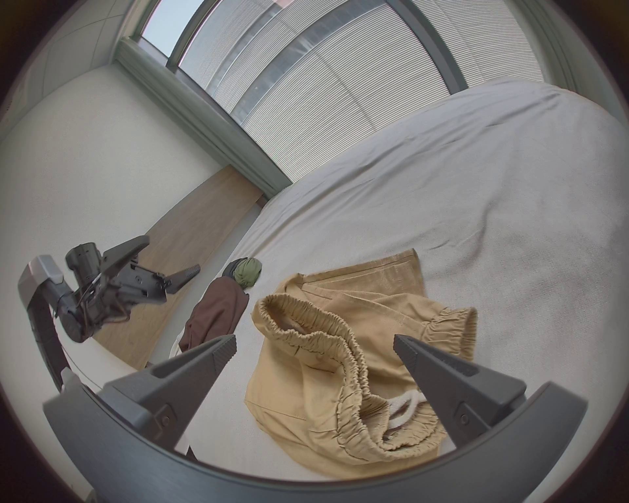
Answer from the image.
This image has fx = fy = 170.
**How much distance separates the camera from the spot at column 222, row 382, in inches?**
11.1

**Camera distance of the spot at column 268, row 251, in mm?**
581

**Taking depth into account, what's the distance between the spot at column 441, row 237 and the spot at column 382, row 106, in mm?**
1120

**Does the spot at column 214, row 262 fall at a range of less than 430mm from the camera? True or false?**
False.

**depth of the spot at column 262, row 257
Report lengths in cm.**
58.7

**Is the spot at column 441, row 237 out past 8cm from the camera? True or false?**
True.

